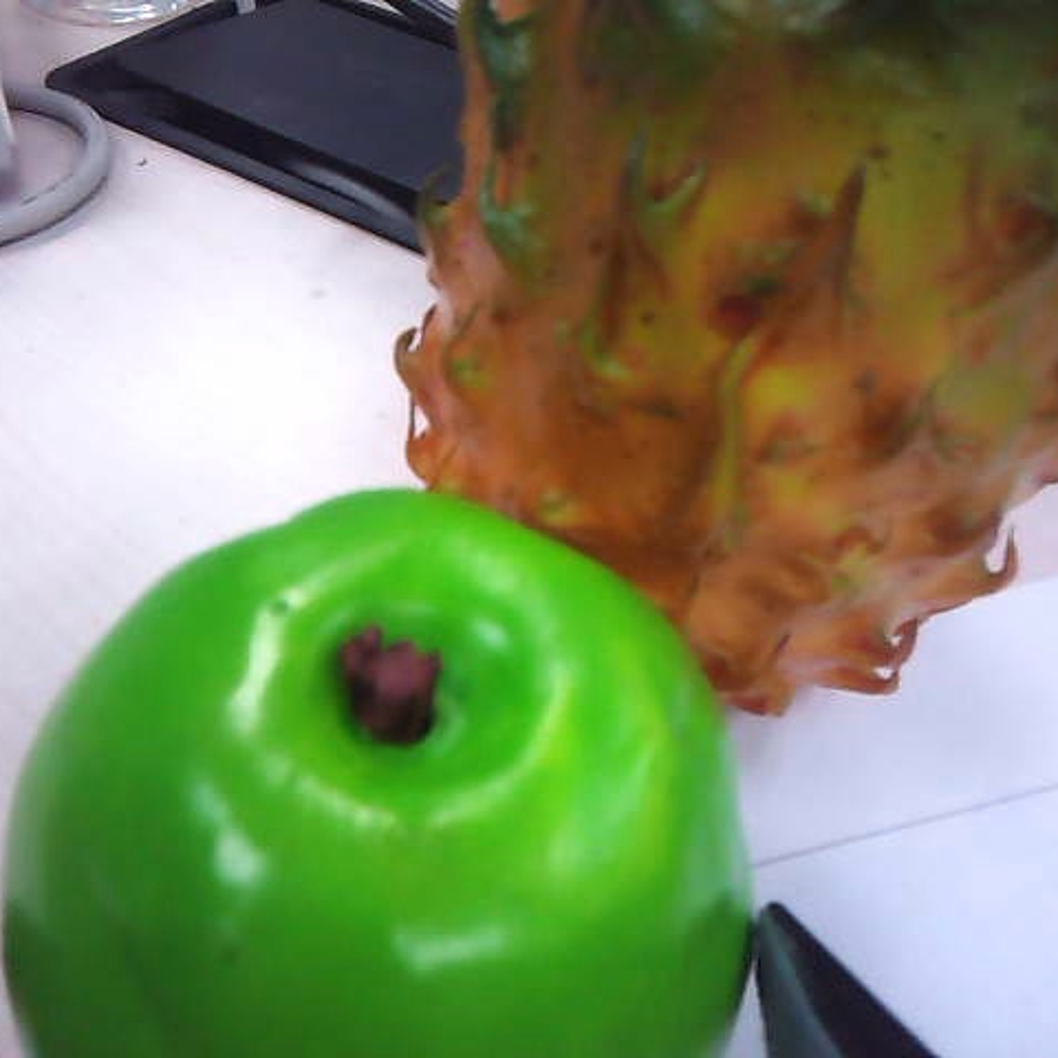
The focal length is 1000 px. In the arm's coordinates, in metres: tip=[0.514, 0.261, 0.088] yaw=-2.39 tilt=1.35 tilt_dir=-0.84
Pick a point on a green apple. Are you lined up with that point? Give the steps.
Green apple: pixel (380, 838)
Where the gripper would land if lowered straight down: (362, 916)
Offset right in the image: about 0.001 m
Offset up in the image: about -0.005 m (as if seen from straight overhead; perspective puts the point's pixel above the landing spot)
Image right, in the arm's axes = (cos(yaw), sin(yaw)) = (cos(-2.39), sin(-2.39)) = (-0.731, -0.683)
Image up, in the arm's axes = (-sin(yaw), cos(yaw)) = (0.683, -0.731)
Move = offset right * image right + offset up * image up = 0.001 * (-0.731, -0.683) + (-0.005) * (0.683, -0.731) = (-0.004, 0.003) m
Goal = tip + move = (0.514, 0.261) + (-0.004, 0.003) = (0.510, 0.264) m
Length of the move = sqrt((-0.004)^2 + 0.003^2) = 0.005 m
Lined up (within 0.02 m)? 0.005 < 0.02, so yes
